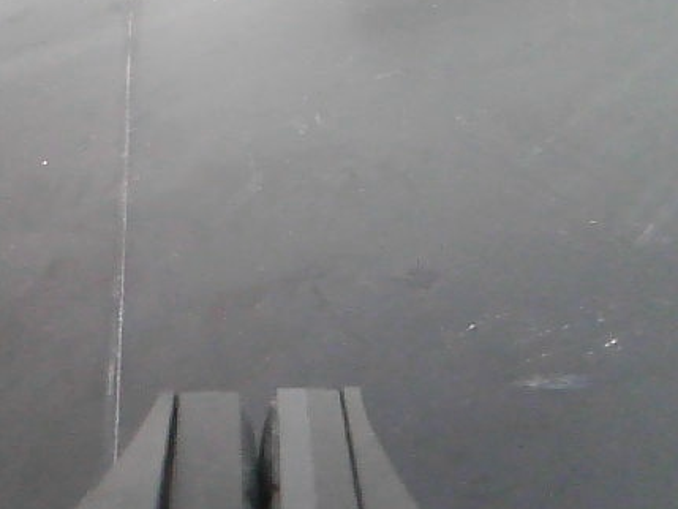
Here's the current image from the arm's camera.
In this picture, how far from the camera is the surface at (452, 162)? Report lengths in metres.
0.369 m
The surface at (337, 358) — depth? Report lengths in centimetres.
29.1 cm
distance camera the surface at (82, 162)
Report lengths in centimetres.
44.2 cm
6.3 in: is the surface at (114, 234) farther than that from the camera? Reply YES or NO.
YES
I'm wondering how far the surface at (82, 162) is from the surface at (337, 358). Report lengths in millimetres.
231 mm
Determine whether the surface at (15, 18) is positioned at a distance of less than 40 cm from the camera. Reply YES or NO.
NO
